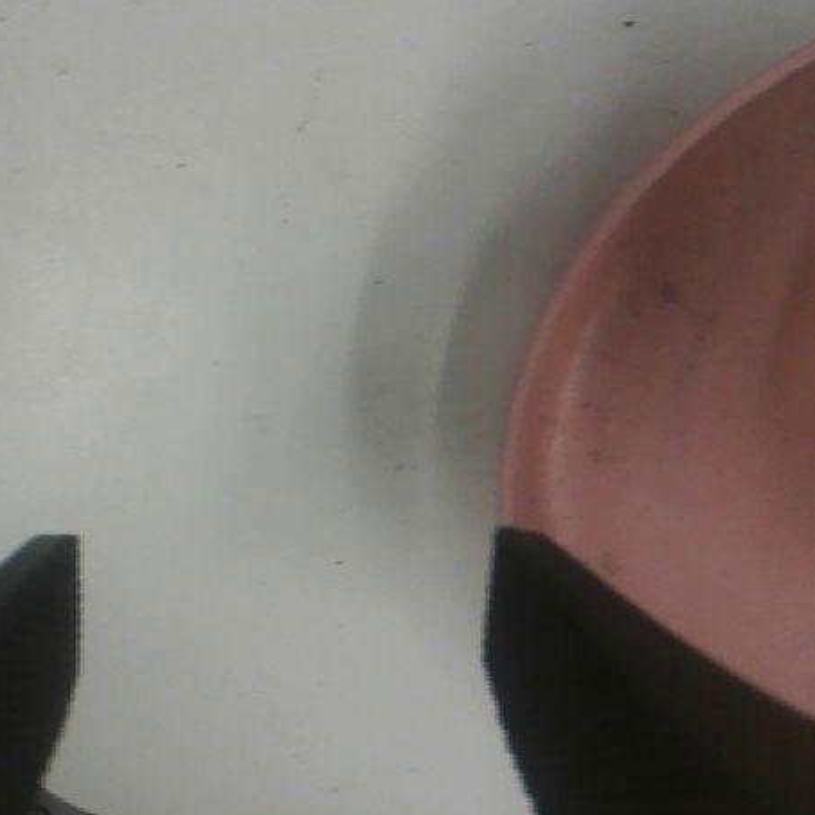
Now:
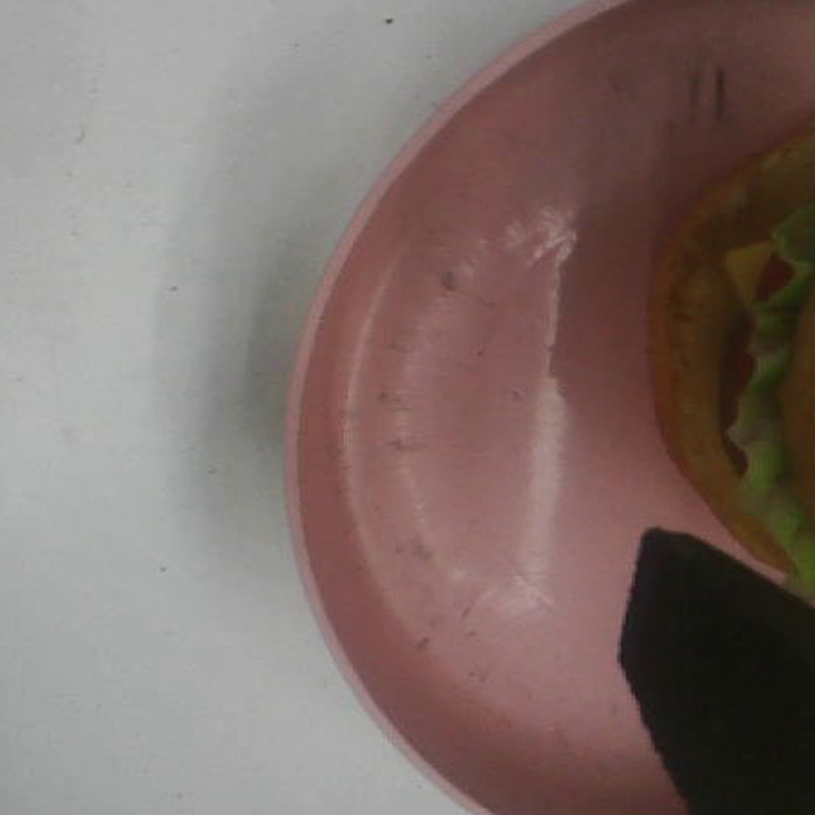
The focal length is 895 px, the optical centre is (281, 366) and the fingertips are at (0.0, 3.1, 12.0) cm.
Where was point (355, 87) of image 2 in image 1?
[587, 88]
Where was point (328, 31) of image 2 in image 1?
[565, 30]
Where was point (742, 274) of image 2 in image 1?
out of view
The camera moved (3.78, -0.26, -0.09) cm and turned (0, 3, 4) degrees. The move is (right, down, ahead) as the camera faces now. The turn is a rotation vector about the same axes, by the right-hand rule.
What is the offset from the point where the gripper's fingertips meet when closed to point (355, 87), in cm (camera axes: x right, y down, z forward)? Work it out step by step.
In image 1: (587, 88)
Lens distortion: small
Corrected for the turn = (587, 88) rotated by (0, -3, -4) degrees = (516, 74)
Parallax in x = 516 - 355 = 161 px
Pixels from centre = 516 - 281 = 235 px
Depth = (focal length · move right - pixels from centre · move ahead) / parallax = (895 · 3.78 - 235 · (-0.09)) / 161 = (3383.1 - (-21.15)) / 161 = 3404.25 / 161 = 21.1 cm
Right of the camera = (x - centre x) · depth / focal length = (355 - 281) · 21.1 / 895 = 1.7 cm
Down from the camera = (y - centre y) · depth / focal length = (87 - 366) · 21.1 / 895 = -6.6 cm
Offset = (right, down, depth) - fingertips = (1.7, -6.6, 21.1) - (0.0, 3.1, 12.0) = (1.7, -9.7, 9.1) cm
Would the fingertips close on that exact spot? no
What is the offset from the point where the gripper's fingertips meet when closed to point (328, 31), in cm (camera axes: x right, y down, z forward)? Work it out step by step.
In image 1: (565, 30)
Lens distortion: small
Corrected for the turn = (565, 30) rotated by (0, -3, -4) degrees = (491, 18)
Parallax in x = 491 - 328 = 163 px
Pixels from centre = 491 - 281 = 210 px
Depth = (focal length · move right - pixels from centre · move ahead) / parallax = (895 · 3.78 - 210 · (-0.09)) / 163 = (3383.1 - (-18.9)) / 163 = 3402 / 163 = 20.9 cm
Right of the camera = (x - centre x) · depth / focal length = (328 - 281) · 20.9 / 895 = 1.1 cm
Down from the camera = (y - centre y) · depth / focal length = (31 - 366) · 20.9 / 895 = -7.8 cm
Offset = (right, down, depth) - fingertips = (1.1, -7.8, 20.9) - (0.0, 3.1, 12.0) = (1.1, -10.9, 8.9) cm
Would the fingertips close on that exact spot? no
